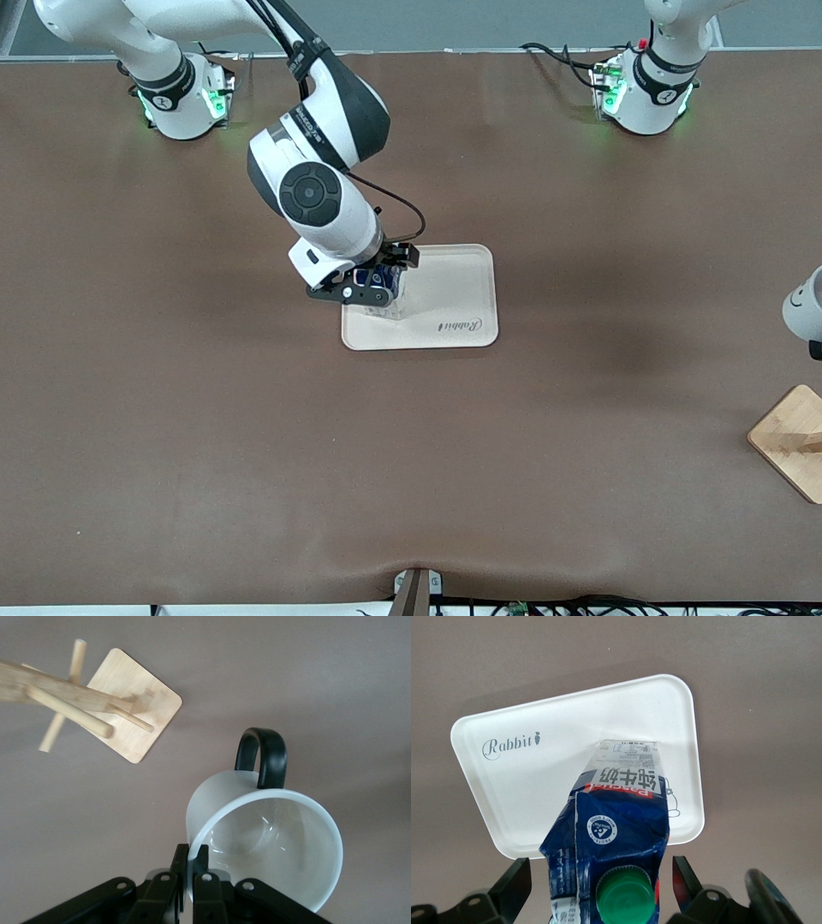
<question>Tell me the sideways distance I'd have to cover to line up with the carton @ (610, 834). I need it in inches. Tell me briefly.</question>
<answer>0.3 in to the right, more or less.</answer>
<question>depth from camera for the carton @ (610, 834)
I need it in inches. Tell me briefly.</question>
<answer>It's roughly 5.3 in from the lens.</answer>
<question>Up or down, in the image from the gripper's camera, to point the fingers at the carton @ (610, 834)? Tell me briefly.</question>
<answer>It's up.</answer>
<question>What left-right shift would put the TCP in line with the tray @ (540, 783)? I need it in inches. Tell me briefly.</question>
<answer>3.6 in to the left.</answer>
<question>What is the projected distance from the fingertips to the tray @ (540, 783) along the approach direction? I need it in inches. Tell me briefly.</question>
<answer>Estimated 6.8 in.</answer>
